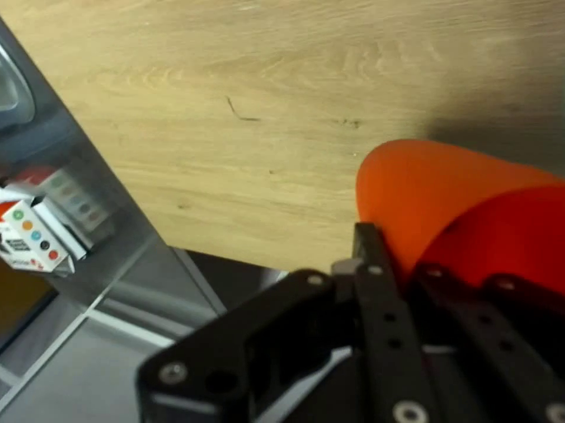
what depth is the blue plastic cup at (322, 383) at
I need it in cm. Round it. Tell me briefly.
This image doesn't seem to have a blue plastic cup in it.
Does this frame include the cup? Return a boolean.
True
